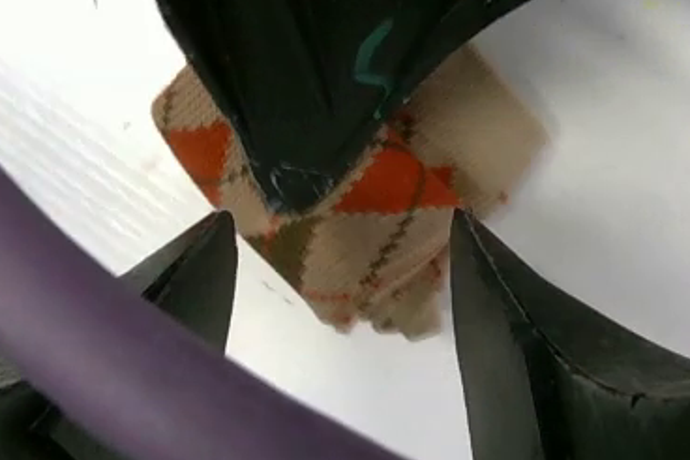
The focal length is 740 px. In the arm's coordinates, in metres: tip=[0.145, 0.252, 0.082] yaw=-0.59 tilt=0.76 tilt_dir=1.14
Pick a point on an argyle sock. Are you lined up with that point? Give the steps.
Argyle sock: pixel (360, 256)
Where the gripper would land if lowered straight down: (367, 197)
Offset right in the picture ≈ -0.002 m
Offset up in the picture ≈ -0.016 m
Picture right, in the arm's axes = (cos(yaw), sin(yaw)) = (cos(-0.59), sin(-0.59)) = (0.831, -0.556)
Picture up, in the arm's axes = (-sin(yaw), cos(yaw)) = (0.556, 0.831)
Move = offset right × picture right + offset up × picture up = -0.002 × (0.831, -0.556) + (-0.016) × (0.556, 0.831) = (-0.011, -0.012) m
Target = tip + move = (0.145, 0.252) + (-0.011, -0.012) = (0.134, 0.240) m
Length of the move = √((-0.011)² + (-0.012)²) = 0.016 m
Lined up (within 0.02 m)? 0.016 < 0.02, so yes
